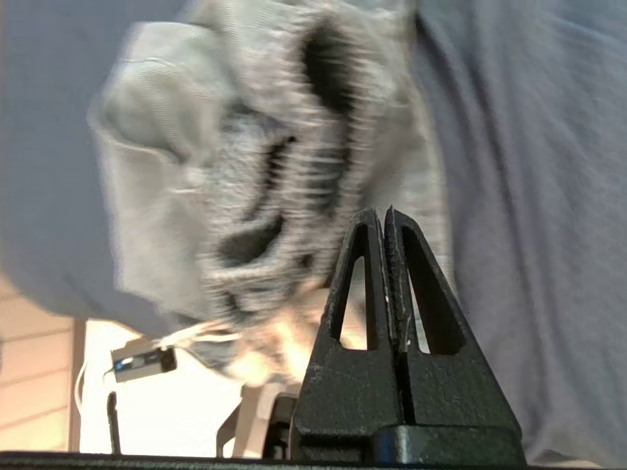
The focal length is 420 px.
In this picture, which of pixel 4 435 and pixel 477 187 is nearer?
pixel 477 187

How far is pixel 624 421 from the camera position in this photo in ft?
0.728

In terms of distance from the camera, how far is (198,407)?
117.1cm

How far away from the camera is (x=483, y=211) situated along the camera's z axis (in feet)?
0.814

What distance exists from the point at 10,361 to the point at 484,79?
1.510 meters

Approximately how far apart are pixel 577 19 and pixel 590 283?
0.157 m

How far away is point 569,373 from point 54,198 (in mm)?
534

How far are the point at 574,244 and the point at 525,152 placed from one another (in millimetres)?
60

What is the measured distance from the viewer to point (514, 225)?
0.239 metres

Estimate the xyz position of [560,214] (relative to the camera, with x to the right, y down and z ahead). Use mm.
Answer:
(139, -12, 226)

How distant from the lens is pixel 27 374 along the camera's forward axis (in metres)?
1.325

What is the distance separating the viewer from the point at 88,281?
0.465 m

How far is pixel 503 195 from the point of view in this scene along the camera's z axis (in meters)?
0.243

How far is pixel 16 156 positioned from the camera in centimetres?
54.8

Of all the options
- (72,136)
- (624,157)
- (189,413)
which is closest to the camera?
(624,157)

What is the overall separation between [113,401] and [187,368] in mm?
381

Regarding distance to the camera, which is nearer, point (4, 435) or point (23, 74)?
point (23, 74)

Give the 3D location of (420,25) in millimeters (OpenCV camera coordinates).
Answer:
(69, -134, 263)

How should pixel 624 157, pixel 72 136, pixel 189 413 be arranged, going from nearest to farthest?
1. pixel 624 157
2. pixel 72 136
3. pixel 189 413

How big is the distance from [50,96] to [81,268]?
0.681ft

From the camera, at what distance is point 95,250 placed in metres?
0.458

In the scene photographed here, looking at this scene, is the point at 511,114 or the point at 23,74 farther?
the point at 23,74

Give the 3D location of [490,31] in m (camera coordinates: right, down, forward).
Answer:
(0.112, -0.129, 0.256)
